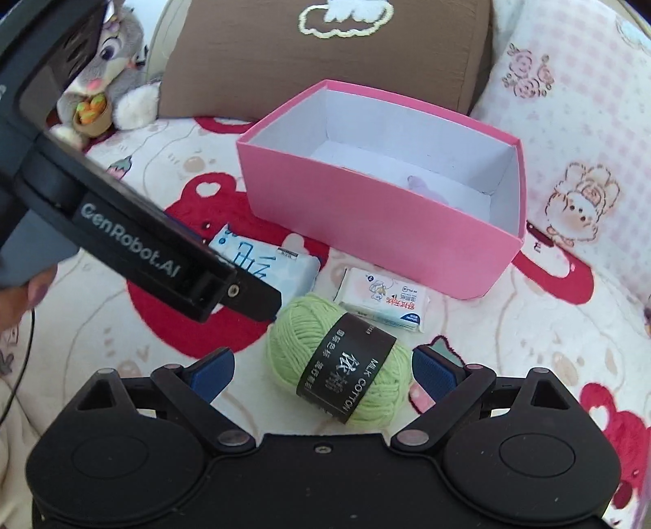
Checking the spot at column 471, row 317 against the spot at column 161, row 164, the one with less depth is the spot at column 471, row 317.
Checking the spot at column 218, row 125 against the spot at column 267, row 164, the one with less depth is the spot at column 267, row 164.
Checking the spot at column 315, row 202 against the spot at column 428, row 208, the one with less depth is the spot at column 428, row 208.
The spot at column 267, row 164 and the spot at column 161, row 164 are 27.9 cm apart.
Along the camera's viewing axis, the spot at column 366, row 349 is 19.2 cm out.
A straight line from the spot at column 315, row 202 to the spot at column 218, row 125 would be 35.1 cm long.
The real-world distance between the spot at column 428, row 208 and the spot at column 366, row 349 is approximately 12.0 cm.
